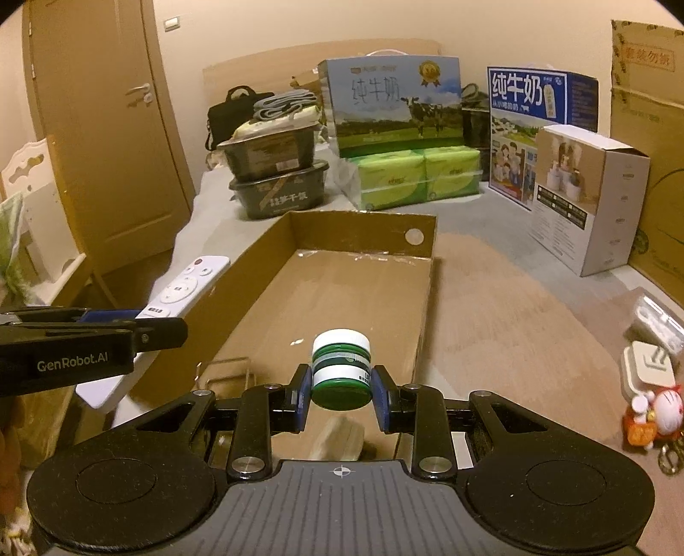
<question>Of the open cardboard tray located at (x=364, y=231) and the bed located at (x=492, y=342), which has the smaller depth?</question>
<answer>The bed.</answer>
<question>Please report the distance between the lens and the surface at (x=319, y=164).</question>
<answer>60.6 cm.</answer>
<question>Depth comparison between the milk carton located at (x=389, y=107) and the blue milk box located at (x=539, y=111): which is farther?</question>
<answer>The milk carton.</answer>
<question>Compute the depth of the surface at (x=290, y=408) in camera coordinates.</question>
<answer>9.5 cm.</answer>
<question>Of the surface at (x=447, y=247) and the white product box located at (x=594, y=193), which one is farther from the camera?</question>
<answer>The surface at (x=447, y=247).</answer>
